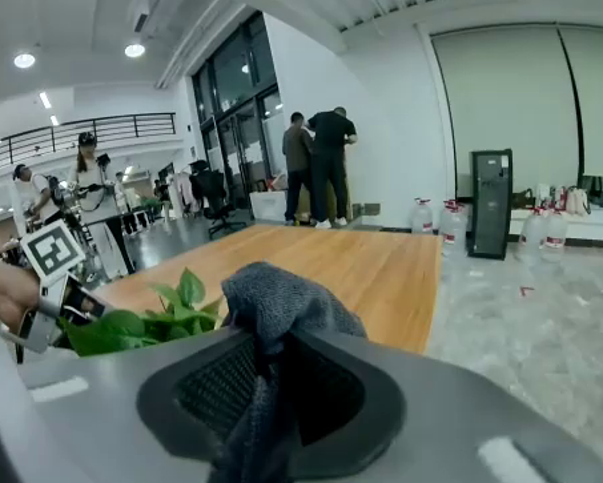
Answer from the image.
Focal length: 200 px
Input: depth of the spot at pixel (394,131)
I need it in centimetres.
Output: about 231 cm
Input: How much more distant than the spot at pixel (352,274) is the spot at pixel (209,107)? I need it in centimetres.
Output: about 413 cm
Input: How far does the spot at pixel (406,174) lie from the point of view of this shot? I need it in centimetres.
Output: about 243 cm
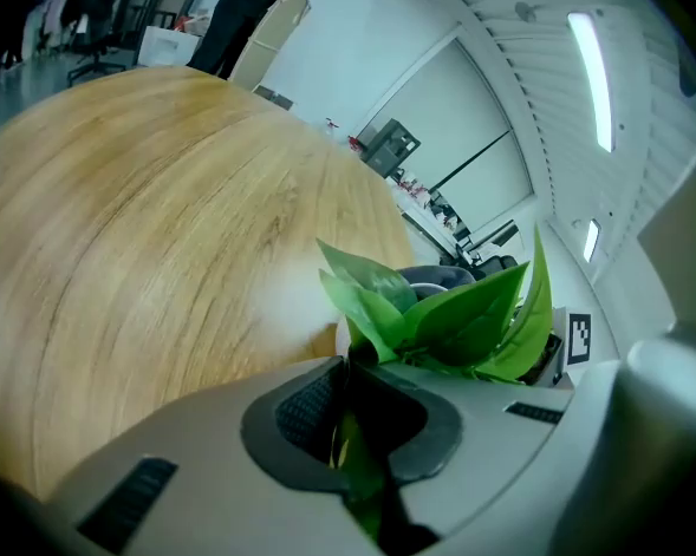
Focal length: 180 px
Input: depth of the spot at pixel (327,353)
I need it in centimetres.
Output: about 18 cm
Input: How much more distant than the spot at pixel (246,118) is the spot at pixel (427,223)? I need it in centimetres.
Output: about 303 cm
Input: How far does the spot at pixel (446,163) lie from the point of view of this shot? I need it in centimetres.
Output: about 256 cm
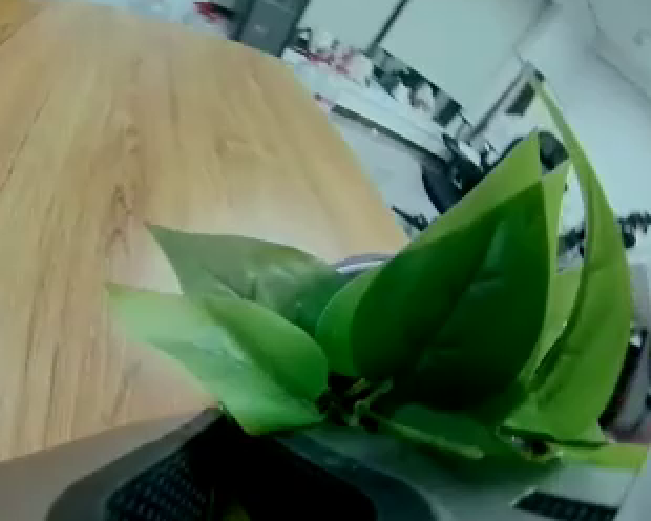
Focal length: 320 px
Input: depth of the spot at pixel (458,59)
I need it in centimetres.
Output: about 351 cm
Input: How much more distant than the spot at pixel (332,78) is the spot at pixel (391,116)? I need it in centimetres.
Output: about 105 cm
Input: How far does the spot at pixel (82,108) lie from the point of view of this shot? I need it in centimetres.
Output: about 23 cm
